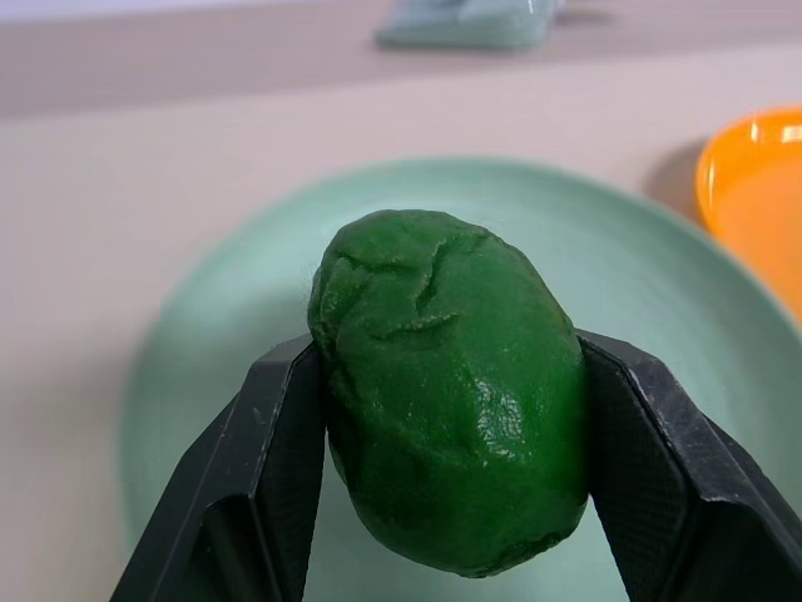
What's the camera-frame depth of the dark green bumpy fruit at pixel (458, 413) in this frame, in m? 0.071m.
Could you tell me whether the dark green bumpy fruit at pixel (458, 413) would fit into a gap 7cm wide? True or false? True.
